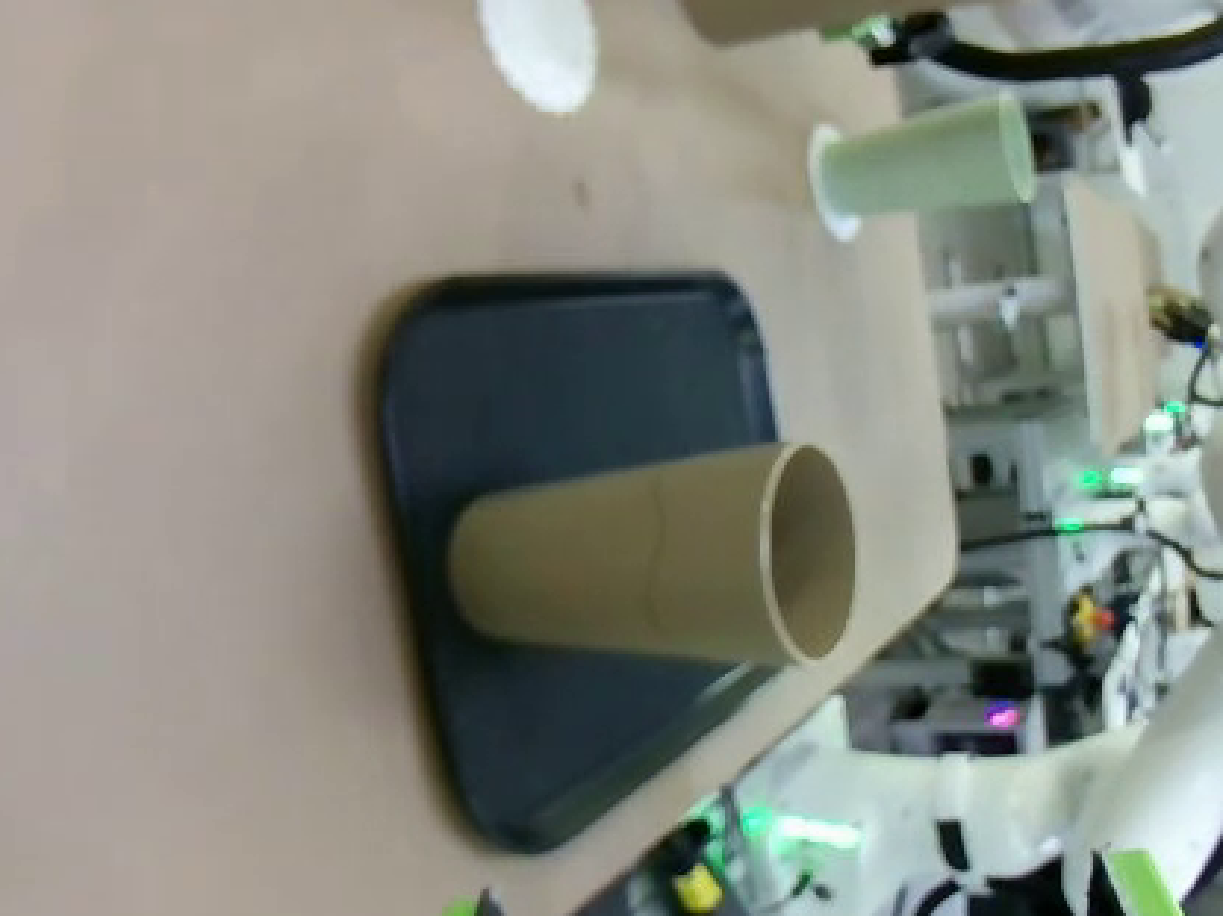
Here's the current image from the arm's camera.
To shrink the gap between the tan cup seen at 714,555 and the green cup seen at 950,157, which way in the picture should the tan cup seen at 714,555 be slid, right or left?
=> right
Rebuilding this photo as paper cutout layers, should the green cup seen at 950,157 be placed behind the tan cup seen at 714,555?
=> yes
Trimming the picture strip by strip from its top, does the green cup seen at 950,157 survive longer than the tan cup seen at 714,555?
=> no
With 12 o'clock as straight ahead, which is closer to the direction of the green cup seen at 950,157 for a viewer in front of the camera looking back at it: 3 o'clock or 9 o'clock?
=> 9 o'clock
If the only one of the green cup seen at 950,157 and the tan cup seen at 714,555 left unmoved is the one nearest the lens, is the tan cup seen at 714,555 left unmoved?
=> yes
